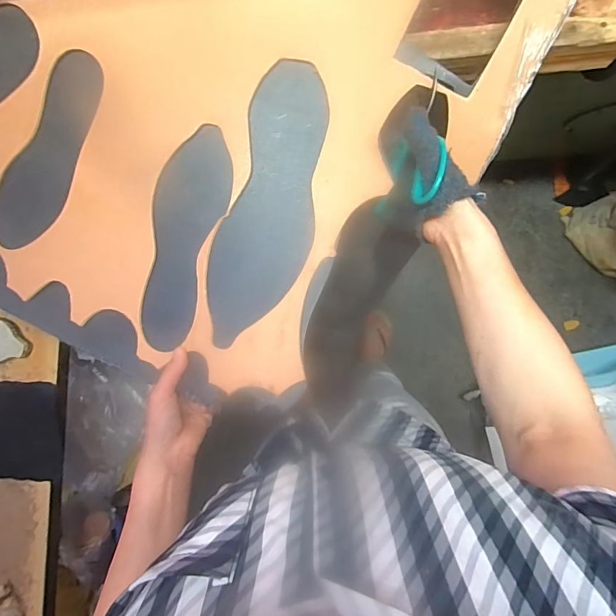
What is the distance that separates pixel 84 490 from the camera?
1.10 m

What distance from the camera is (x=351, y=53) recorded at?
408 millimetres

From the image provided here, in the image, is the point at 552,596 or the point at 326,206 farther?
the point at 326,206

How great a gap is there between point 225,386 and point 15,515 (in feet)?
1.87

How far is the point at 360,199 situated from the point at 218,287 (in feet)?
0.57

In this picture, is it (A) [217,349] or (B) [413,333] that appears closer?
(A) [217,349]

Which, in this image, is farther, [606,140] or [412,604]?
[606,140]

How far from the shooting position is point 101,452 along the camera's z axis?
3.438ft

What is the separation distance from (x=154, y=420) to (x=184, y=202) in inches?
9.20

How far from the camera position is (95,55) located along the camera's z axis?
1.371ft

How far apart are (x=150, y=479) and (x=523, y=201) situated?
4.475 feet

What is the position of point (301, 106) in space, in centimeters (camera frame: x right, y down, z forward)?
(-0.7, -21.4, 41.8)

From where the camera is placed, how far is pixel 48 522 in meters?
0.69

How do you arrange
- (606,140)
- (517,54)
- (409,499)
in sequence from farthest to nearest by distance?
(606,140) > (517,54) > (409,499)

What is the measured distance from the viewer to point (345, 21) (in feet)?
1.34

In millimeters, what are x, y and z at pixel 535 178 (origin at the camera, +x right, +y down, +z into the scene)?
(737, -425, 1331)

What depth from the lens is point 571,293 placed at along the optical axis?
4.455 feet

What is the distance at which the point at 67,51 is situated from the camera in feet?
1.39

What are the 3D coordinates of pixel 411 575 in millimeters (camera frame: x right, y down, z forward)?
(52, 136, 220)

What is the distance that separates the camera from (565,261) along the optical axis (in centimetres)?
133.6

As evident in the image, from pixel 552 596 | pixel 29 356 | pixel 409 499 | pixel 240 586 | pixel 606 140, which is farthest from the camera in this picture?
pixel 606 140

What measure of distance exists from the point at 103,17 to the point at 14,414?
2.096 ft

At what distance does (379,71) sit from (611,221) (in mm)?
1155
